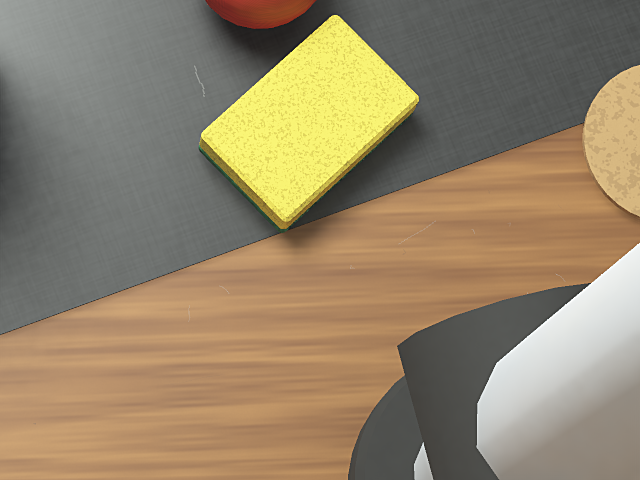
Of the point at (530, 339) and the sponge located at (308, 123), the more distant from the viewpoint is the sponge located at (308, 123).
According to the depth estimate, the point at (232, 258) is 1161 mm from the camera.
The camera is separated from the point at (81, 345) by 1141 mm.
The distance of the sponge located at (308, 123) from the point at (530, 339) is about 275 mm.
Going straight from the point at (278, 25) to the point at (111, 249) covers 138 mm.
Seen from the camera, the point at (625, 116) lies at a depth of 1198 mm.
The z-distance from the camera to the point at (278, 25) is 1169 mm.
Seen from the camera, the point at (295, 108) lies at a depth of 1157 mm.
